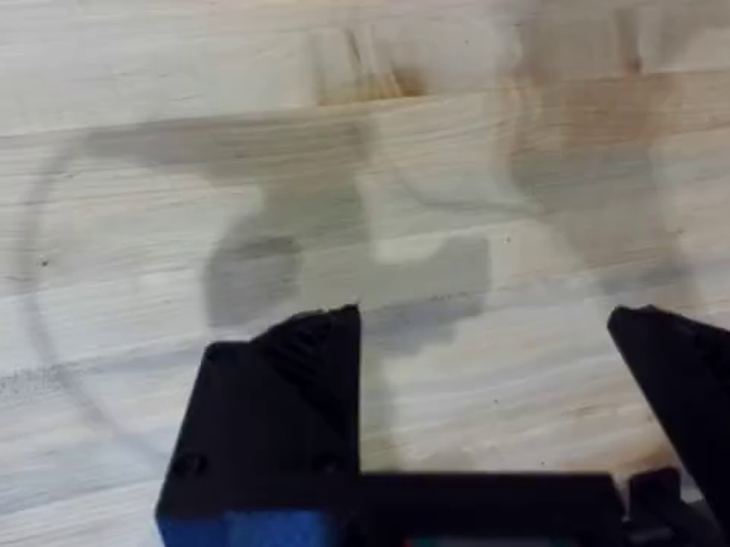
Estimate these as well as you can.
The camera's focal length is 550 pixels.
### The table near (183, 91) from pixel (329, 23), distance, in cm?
roughly 10.0 centimeters

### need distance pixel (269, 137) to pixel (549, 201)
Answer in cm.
roughly 20.4 centimeters

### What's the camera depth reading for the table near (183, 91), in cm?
roughly 33.5 centimeters

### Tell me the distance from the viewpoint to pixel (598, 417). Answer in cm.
roughly 44.3 centimeters

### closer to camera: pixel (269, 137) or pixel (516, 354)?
pixel (269, 137)

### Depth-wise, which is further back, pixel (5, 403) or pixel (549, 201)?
pixel (549, 201)

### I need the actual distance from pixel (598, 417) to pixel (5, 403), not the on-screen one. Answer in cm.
roughly 42.3 centimeters

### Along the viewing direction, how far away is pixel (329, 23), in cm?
roughly 34.9 centimeters

